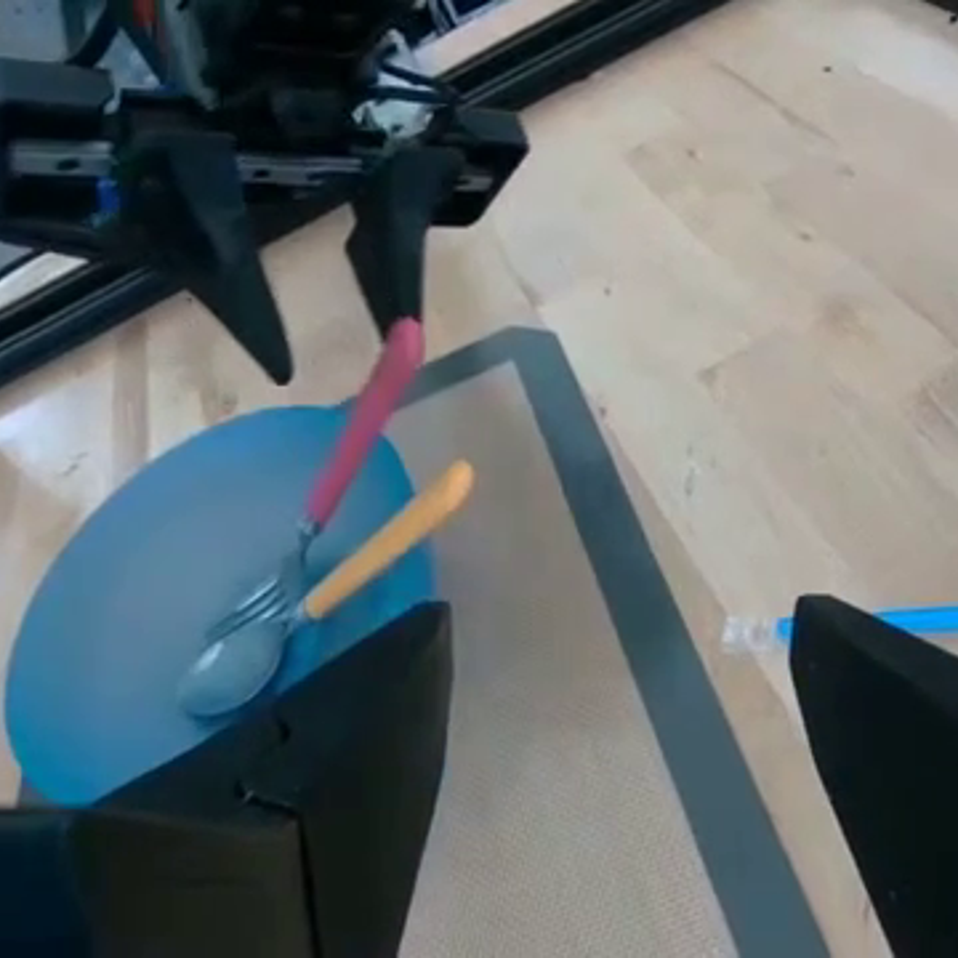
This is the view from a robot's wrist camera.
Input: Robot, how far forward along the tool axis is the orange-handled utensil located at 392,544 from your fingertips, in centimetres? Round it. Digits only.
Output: 17
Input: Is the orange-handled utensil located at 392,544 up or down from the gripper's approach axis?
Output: down
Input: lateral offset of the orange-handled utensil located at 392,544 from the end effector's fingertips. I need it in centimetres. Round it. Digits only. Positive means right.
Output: -6
